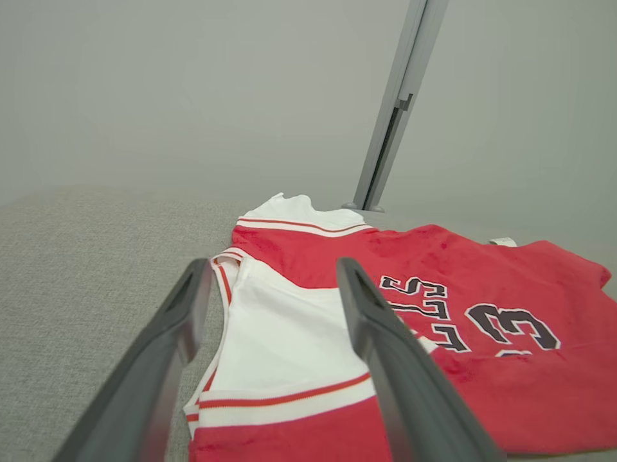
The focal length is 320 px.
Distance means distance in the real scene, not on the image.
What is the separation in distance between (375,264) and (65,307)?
10.20 inches

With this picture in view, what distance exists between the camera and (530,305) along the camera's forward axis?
0.296 meters

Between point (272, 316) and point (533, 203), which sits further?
point (533, 203)

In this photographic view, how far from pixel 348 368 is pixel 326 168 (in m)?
0.594

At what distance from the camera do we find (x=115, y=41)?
0.567 metres

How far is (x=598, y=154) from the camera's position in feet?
2.522

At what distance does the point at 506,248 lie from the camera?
1.275ft

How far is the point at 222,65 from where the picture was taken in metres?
0.612

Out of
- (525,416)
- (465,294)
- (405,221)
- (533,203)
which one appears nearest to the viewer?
(525,416)

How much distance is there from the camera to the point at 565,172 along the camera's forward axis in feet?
2.587

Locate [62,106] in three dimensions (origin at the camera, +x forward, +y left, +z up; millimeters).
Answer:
(609, 511, 261)

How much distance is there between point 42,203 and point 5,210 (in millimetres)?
39

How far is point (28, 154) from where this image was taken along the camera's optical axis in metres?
0.648

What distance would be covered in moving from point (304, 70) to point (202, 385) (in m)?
0.617

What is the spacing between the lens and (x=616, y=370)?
0.736ft

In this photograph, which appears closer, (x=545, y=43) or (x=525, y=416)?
(x=525, y=416)

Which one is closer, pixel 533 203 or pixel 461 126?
pixel 461 126

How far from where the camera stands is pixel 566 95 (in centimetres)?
69.7

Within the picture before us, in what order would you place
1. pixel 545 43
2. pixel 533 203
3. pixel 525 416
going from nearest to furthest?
1. pixel 525 416
2. pixel 545 43
3. pixel 533 203

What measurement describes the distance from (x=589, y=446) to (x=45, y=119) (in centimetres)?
91.6

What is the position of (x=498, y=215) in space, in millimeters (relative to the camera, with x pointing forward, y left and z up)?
(835, -477, 39)

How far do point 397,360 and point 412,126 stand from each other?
28.23 inches

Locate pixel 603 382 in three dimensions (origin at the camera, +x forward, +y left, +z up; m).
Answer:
(0.216, -0.200, -0.103)
